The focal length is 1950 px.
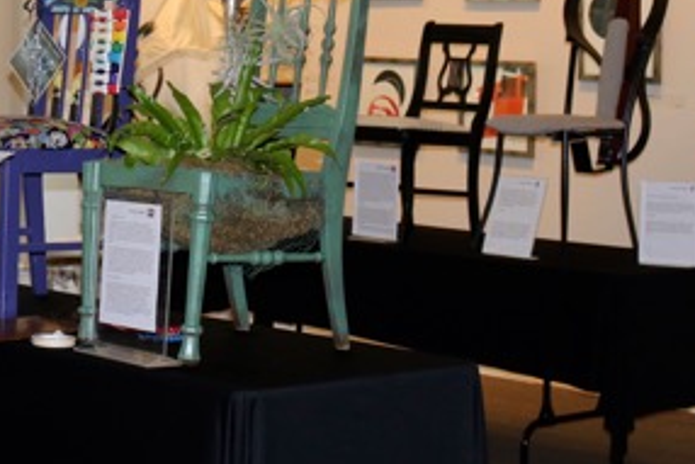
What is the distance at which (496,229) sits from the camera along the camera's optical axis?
5.63 metres

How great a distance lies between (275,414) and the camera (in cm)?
323

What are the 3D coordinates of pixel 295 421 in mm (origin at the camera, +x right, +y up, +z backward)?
(-87, -316, -3269)

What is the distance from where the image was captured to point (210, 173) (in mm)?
3477

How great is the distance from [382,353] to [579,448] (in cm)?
239

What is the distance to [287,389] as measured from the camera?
10.7ft

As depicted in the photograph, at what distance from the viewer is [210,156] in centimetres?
356

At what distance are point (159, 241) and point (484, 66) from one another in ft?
12.4

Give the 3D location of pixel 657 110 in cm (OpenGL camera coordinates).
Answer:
(109, 43, -699)

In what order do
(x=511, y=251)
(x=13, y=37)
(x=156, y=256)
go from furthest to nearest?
(x=13, y=37) > (x=511, y=251) > (x=156, y=256)

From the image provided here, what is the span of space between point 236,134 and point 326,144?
0.24 meters

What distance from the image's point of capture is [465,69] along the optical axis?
23.3ft

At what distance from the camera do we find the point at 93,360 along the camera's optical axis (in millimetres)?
3444

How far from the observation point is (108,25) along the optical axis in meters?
4.86

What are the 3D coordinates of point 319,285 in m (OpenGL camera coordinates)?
(-0.09, -0.16, -6.03)

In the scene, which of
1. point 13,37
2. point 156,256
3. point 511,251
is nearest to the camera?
point 156,256

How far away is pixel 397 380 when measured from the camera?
135 inches

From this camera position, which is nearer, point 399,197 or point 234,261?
point 234,261

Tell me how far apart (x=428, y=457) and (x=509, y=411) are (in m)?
3.04

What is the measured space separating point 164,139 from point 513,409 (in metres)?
3.21

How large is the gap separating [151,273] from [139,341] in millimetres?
352

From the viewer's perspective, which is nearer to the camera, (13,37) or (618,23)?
(618,23)
